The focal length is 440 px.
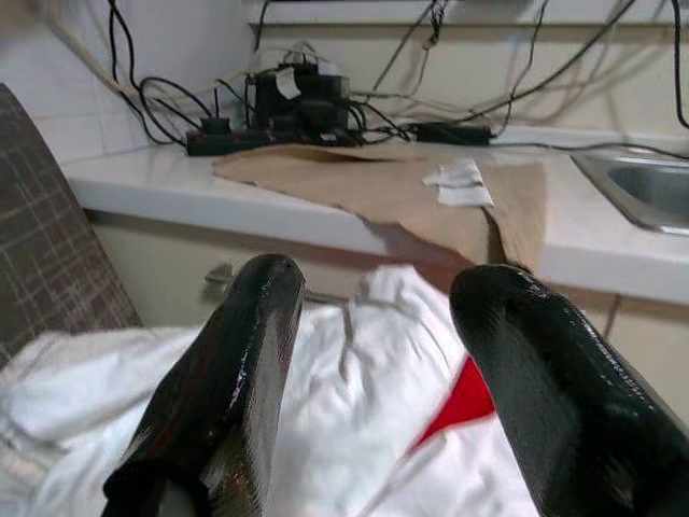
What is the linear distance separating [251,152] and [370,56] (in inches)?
16.86

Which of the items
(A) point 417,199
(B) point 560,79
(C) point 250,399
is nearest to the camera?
(C) point 250,399

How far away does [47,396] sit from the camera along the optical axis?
242 mm

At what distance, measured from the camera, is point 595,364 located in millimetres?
62

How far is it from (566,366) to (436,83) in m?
0.822

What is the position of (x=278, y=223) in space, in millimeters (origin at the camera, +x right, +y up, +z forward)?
(-61, 27, 407)

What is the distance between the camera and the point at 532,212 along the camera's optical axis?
15.05 inches

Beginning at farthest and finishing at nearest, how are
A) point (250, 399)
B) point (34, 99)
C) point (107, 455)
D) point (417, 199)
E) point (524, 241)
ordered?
point (34, 99) > point (417, 199) > point (524, 241) > point (107, 455) > point (250, 399)

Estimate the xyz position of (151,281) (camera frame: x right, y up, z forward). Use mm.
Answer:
(-221, -34, 499)

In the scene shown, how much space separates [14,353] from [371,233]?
34.1 centimetres

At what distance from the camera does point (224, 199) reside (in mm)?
420

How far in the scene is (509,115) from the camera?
783 millimetres

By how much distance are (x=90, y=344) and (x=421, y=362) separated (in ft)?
0.687

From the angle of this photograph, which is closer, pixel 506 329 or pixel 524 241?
pixel 506 329

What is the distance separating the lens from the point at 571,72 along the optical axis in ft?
2.408

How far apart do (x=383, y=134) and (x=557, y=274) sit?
0.482 m

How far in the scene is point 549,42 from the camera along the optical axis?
0.724m

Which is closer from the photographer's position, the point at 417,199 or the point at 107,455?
the point at 107,455

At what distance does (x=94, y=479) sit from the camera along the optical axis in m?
0.224

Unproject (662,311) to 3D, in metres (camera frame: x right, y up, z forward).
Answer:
(0.250, -0.047, 0.337)

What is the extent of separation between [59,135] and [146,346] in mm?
389

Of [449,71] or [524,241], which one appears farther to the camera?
[449,71]

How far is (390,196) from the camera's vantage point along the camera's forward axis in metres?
0.421
